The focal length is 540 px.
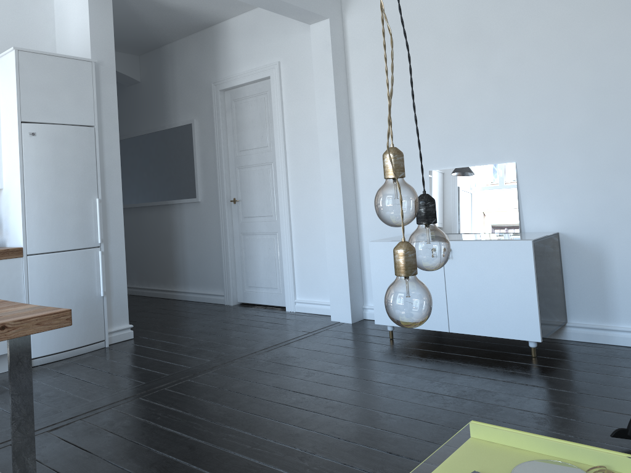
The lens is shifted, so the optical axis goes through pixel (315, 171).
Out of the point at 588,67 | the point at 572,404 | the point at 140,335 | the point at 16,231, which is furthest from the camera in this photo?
the point at 140,335

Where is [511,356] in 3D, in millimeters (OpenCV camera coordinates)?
(1232, 1163, 3407)

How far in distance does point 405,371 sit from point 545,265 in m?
6.48

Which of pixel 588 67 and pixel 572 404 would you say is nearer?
pixel 572 404

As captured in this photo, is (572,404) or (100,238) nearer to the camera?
(572,404)

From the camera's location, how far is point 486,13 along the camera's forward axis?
4.05 meters

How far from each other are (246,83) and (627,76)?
3.55m

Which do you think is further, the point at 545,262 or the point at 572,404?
the point at 545,262

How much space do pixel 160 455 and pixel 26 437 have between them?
58 centimetres

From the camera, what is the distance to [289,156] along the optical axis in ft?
17.5

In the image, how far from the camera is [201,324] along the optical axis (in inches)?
198

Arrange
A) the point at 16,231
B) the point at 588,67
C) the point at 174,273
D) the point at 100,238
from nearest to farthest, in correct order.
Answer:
1. the point at 588,67
2. the point at 16,231
3. the point at 100,238
4. the point at 174,273

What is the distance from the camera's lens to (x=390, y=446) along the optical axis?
7.57ft

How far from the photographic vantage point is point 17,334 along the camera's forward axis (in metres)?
1.93

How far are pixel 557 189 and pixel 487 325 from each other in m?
1.06

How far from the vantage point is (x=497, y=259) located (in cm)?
343

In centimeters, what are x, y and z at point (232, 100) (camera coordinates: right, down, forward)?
(-92, -79, 596)

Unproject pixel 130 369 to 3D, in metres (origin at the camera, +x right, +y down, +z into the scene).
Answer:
(-1.27, 1.36, 3.73)

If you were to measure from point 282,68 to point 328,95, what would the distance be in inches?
33.2

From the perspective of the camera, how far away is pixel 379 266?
13.1ft

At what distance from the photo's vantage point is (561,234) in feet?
12.2

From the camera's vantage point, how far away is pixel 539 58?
12.5 ft

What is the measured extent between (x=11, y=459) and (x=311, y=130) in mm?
3457
